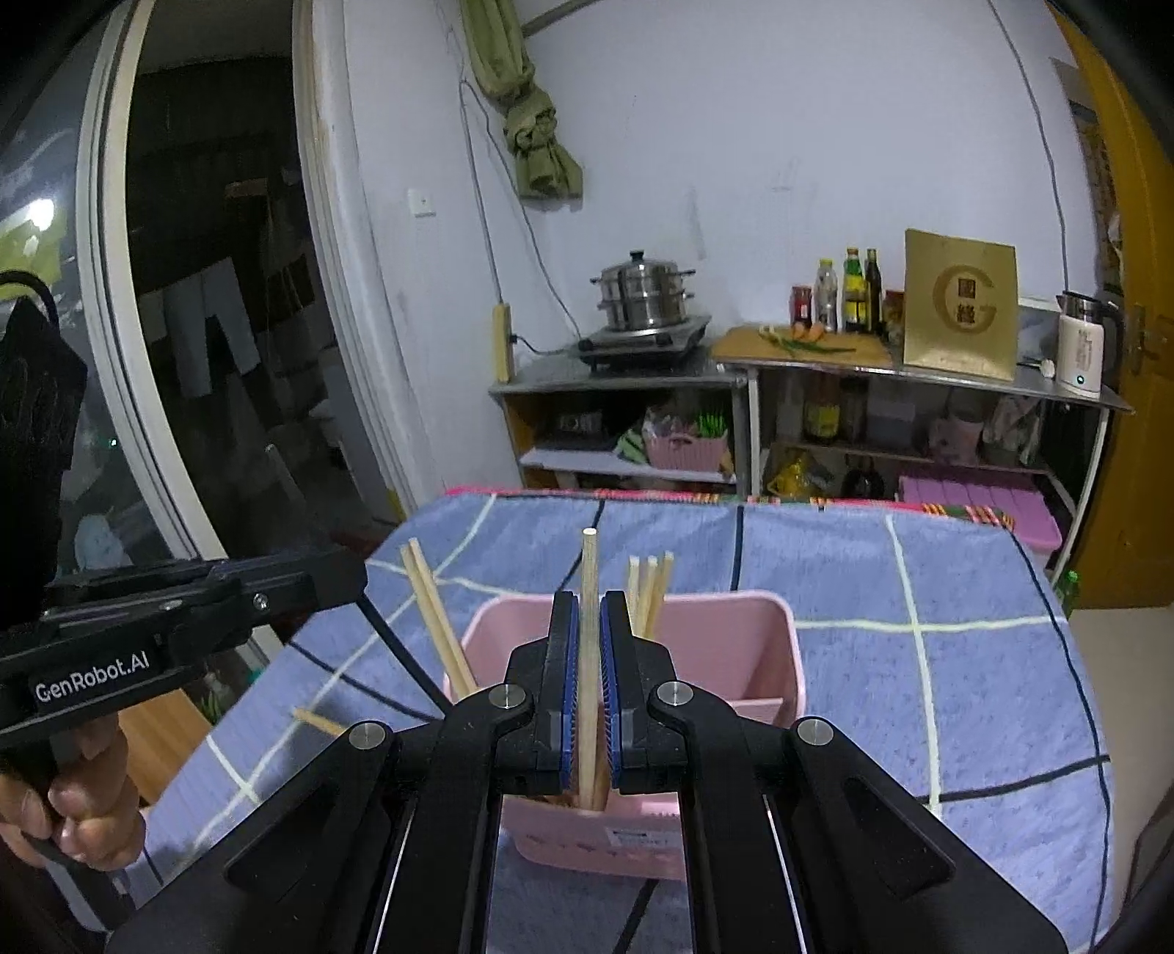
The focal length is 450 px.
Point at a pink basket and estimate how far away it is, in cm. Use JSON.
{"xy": [682, 452], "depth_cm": 115.6}
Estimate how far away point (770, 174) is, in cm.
103.4
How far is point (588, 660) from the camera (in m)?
0.115
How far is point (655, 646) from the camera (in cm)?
9.6
